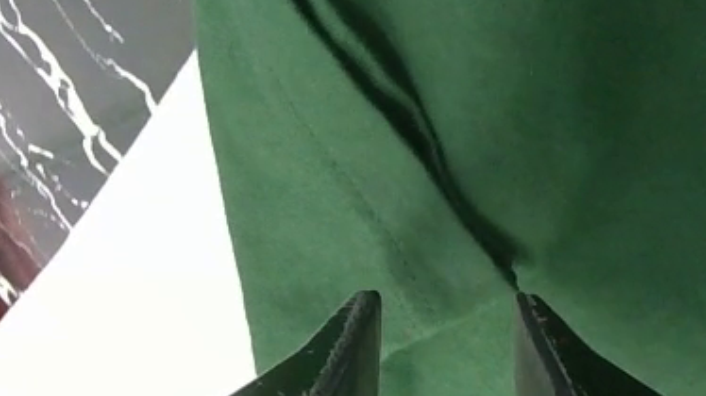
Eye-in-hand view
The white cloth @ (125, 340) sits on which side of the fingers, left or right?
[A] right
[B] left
B

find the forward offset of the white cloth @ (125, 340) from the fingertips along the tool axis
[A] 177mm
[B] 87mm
B

